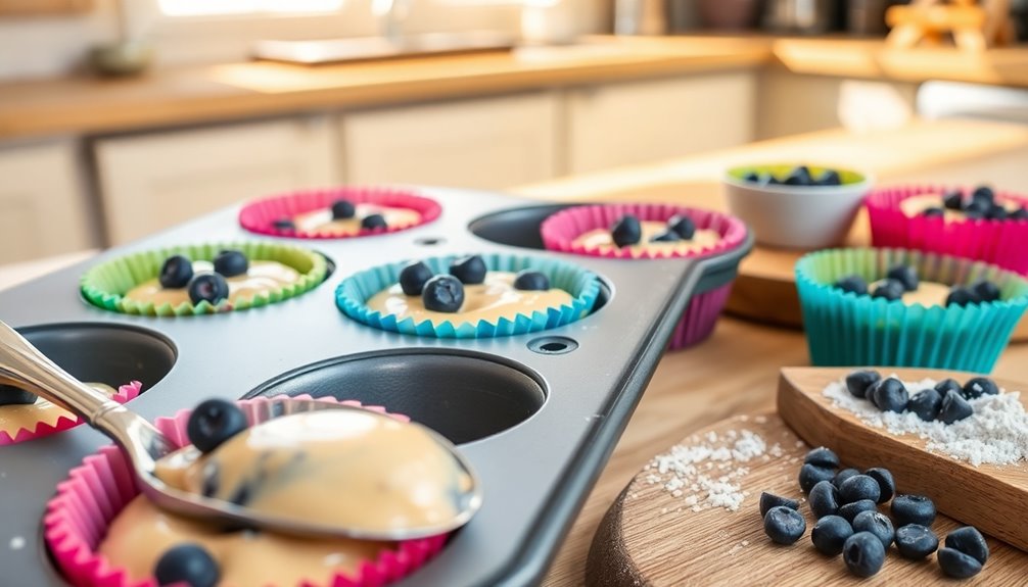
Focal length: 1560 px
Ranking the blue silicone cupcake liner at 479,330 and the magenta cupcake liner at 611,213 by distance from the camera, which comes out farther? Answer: the magenta cupcake liner
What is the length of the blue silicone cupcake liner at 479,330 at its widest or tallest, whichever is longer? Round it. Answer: ~7 centimeters
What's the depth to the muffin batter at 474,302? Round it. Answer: ~45 centimeters
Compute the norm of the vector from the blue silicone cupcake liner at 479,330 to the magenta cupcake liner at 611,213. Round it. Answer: ~14 centimeters
